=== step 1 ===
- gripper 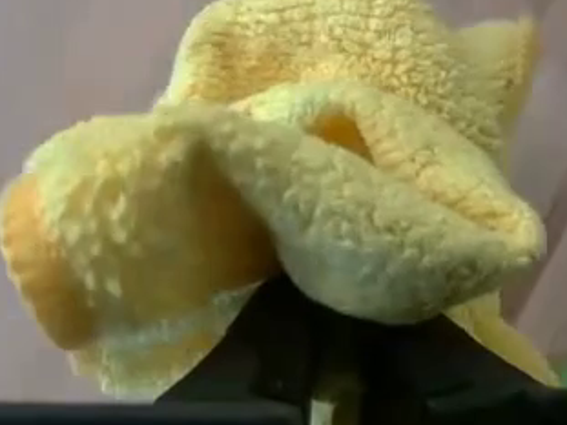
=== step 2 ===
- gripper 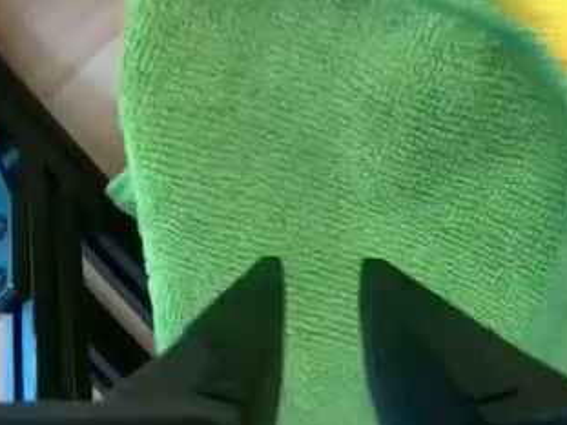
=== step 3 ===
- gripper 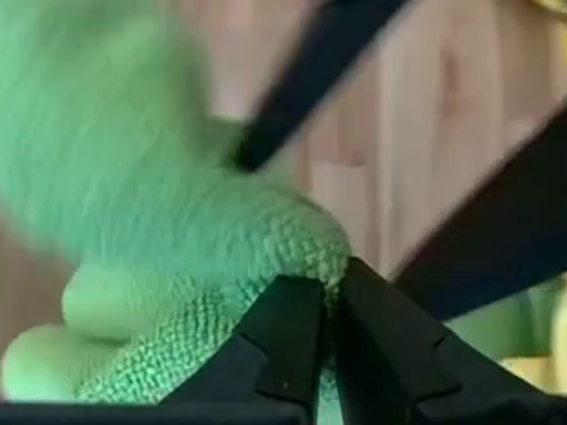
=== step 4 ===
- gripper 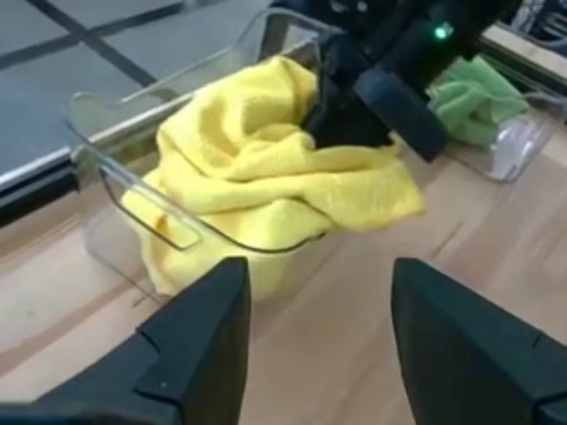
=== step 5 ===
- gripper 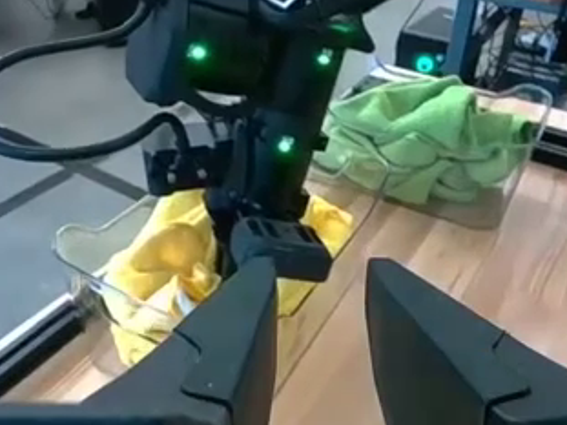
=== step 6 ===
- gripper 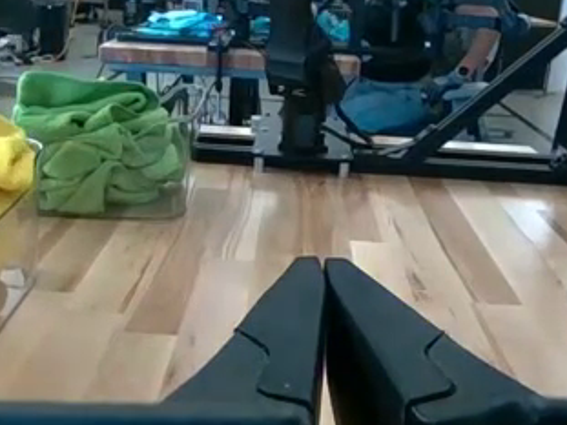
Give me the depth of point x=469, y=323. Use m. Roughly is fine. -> 0.45 metres
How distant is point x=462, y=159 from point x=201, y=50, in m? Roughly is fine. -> 1.20 metres
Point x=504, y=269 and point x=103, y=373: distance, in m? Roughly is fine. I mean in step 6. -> 0.36 metres
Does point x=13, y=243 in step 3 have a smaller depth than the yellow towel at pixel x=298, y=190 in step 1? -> No
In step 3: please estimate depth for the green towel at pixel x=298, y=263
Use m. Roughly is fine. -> 0.10 metres
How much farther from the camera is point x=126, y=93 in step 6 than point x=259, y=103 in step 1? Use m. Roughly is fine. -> 0.50 metres
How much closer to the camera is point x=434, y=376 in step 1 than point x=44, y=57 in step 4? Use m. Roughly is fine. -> 1.99 metres
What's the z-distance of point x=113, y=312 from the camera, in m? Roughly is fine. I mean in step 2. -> 0.27 metres
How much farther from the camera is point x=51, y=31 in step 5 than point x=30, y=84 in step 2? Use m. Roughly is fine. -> 3.34 metres
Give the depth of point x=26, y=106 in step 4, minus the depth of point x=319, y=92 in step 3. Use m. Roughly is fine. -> 1.74 metres
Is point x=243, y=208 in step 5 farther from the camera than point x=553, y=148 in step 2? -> Yes
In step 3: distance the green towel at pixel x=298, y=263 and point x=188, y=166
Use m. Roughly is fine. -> 0.03 metres
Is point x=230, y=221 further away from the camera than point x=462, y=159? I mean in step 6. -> No
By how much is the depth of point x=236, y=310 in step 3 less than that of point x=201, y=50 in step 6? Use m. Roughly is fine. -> 1.69 metres
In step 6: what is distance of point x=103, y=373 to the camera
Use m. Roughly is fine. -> 0.38 metres
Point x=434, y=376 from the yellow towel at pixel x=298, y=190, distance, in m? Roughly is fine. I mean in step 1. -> 0.03 metres
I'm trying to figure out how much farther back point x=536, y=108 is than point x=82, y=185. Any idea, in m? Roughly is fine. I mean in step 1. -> 0.16 metres
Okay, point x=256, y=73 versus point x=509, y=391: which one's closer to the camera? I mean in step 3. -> Point x=509, y=391
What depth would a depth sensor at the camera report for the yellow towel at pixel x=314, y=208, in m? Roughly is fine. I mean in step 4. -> 0.31 metres
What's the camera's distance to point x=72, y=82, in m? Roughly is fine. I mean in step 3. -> 0.11 metres
